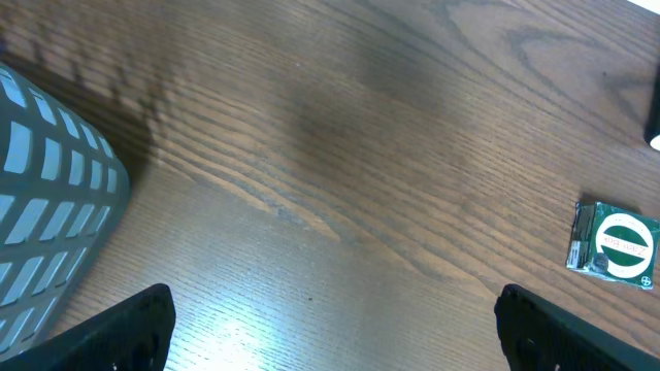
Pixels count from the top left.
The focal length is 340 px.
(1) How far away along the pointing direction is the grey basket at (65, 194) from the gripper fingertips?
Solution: 9.3 cm
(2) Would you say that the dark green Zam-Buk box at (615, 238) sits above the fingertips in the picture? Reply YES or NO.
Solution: YES
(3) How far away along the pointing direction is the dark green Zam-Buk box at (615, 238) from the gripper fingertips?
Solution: 17.3 cm
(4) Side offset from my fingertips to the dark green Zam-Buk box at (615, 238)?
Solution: 25.1 cm to the right
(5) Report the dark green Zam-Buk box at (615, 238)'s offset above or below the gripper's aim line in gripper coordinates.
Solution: 9.9 cm down
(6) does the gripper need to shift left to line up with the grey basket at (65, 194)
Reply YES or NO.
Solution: YES
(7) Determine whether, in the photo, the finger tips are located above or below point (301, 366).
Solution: above
